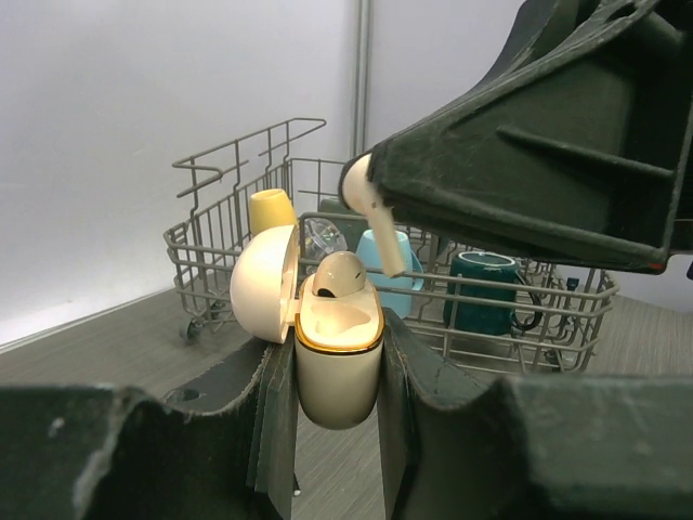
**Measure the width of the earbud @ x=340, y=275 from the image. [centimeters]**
around 1.5 cm

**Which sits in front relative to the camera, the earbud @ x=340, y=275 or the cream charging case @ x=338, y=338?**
the cream charging case

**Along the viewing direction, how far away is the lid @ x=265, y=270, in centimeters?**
around 9.8 cm

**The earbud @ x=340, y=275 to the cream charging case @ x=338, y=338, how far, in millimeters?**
around 25 mm

